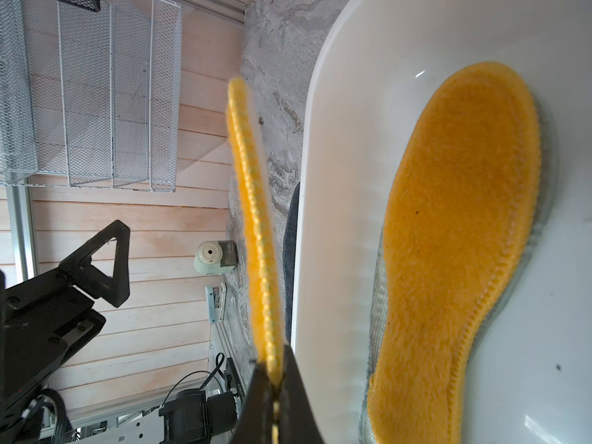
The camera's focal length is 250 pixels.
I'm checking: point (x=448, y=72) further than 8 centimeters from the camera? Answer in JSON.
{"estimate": true}
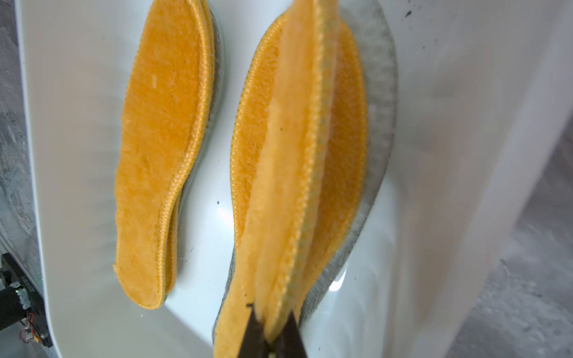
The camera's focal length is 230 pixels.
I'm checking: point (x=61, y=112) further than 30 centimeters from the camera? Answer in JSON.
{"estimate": false}
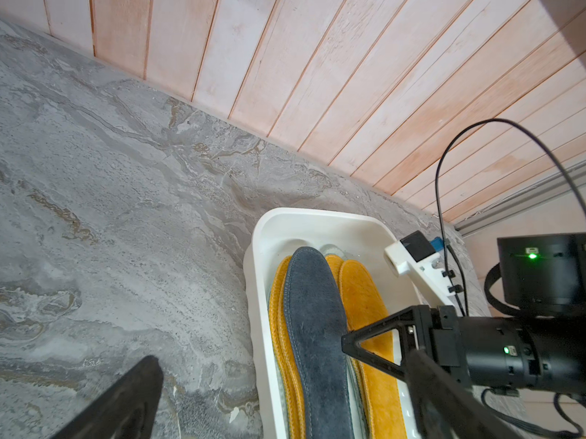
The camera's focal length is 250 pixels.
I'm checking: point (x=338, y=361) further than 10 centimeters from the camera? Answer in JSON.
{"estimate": true}
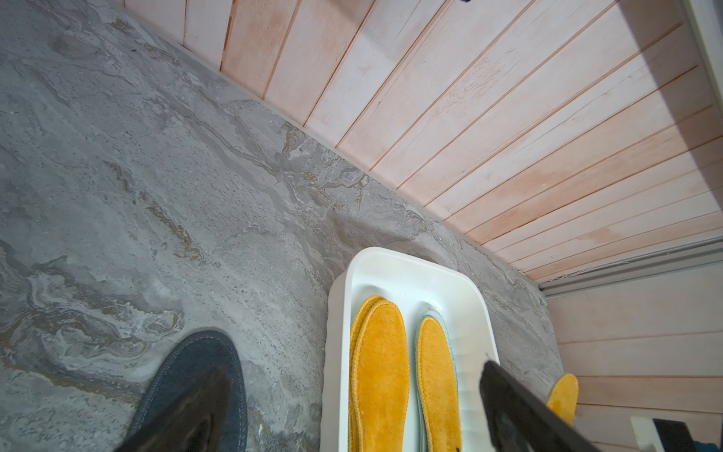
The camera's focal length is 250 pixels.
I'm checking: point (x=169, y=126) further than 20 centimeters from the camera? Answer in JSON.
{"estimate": true}
